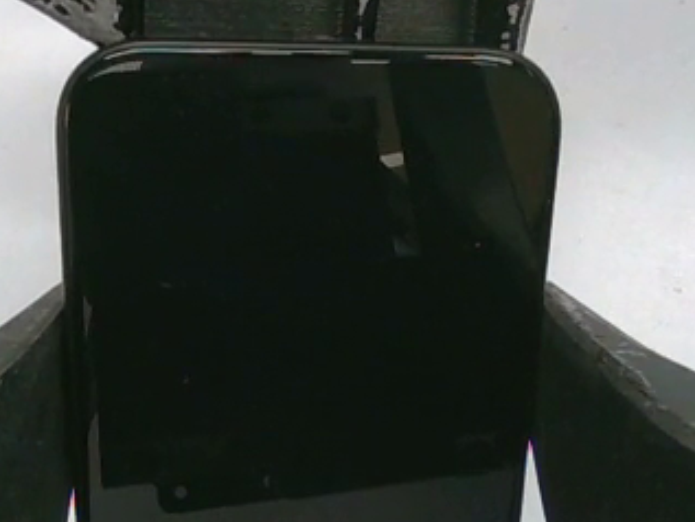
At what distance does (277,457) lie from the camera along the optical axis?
0.432ft

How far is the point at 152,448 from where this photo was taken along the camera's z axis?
128 millimetres

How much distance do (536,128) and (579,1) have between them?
19.0 centimetres

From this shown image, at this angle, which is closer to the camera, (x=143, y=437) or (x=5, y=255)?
(x=143, y=437)

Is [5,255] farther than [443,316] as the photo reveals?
Yes

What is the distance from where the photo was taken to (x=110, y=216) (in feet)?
0.389

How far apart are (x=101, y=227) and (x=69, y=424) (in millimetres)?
30

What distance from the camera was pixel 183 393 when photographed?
0.416 ft

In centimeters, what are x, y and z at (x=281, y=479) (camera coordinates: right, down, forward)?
(-1.0, 3.3, 13.3)

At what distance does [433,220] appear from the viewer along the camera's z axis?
0.416 feet

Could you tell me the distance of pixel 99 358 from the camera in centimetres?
12.3

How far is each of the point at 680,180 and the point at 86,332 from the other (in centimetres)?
20.5

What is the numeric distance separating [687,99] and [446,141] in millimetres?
179

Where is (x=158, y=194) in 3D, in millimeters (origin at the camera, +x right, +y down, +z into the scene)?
(-27, -9, 119)

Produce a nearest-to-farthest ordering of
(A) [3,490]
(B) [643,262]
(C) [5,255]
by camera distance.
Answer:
(A) [3,490] < (B) [643,262] < (C) [5,255]

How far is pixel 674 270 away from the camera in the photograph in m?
0.261

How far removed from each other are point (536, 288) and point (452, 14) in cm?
4.4

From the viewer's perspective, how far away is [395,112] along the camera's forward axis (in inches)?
4.81

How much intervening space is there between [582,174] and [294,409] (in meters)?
0.178

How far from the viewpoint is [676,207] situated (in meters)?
0.266

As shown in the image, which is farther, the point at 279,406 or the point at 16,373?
the point at 279,406

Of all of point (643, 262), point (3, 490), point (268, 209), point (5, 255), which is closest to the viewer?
point (3, 490)

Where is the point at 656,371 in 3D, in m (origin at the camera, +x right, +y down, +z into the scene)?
(0.037, 0.013, 0.105)
